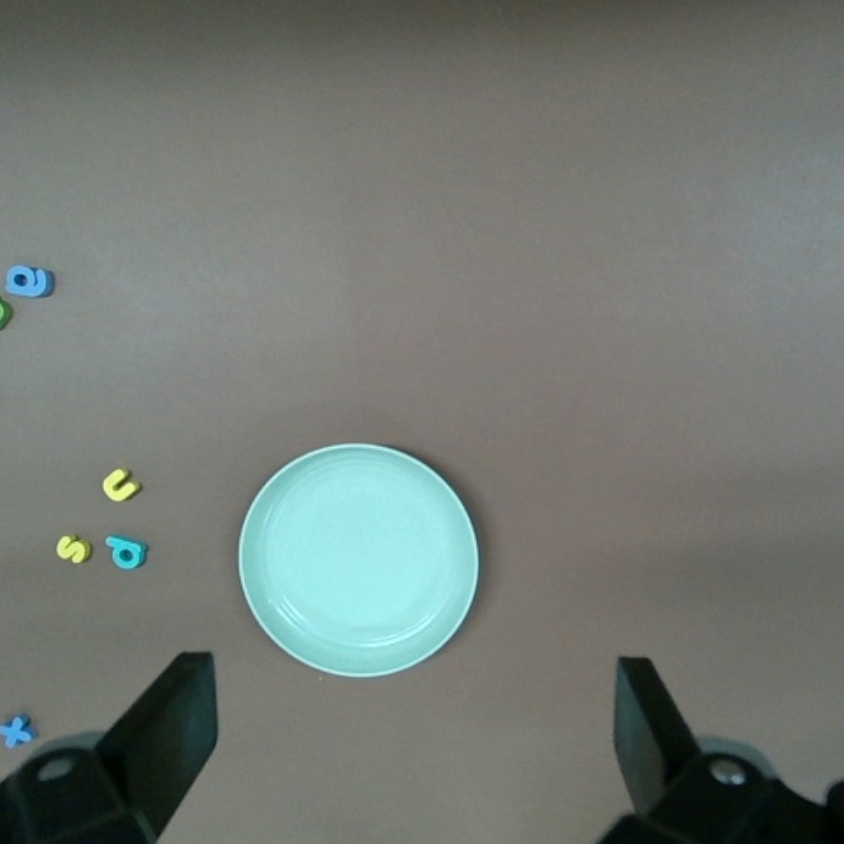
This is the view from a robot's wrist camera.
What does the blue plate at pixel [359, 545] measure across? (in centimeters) ~19.7 cm
